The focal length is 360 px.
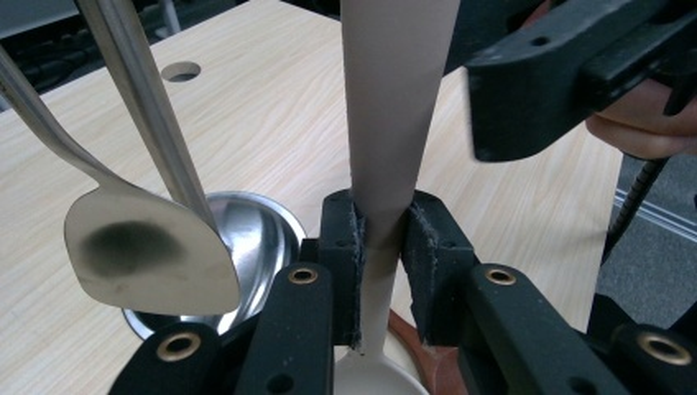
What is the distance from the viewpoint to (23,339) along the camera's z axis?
24.7 cm

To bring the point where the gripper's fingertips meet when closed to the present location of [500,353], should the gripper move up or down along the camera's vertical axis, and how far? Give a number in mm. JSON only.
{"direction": "down", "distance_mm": 18}

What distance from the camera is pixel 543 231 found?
33.5 centimetres

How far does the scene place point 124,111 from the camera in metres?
0.408

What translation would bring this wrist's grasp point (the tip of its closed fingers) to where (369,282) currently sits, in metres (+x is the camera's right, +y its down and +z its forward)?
(-0.003, 0.020, 0.004)

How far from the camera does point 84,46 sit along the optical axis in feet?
5.529

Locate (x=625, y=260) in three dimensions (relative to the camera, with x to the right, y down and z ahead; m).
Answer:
(0.848, 0.193, 1.084)

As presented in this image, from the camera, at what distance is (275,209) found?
1.079ft

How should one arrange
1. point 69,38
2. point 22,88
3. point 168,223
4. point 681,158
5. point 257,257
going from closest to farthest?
1. point 22,88
2. point 168,223
3. point 257,257
4. point 681,158
5. point 69,38

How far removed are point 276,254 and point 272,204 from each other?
0.178 ft

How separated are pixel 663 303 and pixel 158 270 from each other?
4.301 ft

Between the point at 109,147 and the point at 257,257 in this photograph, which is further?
the point at 109,147

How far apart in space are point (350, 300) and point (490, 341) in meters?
0.030

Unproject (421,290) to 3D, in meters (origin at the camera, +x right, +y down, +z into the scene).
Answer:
(0.017, 0.022, 0.084)

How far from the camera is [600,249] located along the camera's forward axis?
1.071 feet

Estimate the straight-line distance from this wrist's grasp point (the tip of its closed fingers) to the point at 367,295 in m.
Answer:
0.030

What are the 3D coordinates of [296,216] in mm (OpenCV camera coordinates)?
(-48, 17, 330)

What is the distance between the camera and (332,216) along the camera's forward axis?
9.0 centimetres

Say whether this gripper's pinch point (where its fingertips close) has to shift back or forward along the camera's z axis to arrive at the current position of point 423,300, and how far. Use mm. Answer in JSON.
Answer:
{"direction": "back", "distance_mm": 31}

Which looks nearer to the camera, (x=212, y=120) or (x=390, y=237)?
(x=390, y=237)

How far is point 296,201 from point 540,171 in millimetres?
263

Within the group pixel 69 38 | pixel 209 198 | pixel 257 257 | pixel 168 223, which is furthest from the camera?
pixel 69 38

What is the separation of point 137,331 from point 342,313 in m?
0.238

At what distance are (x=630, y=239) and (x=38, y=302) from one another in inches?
56.33

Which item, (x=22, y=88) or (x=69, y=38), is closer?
(x=22, y=88)

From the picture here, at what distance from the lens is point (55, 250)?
0.292m

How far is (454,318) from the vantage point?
0.080 metres
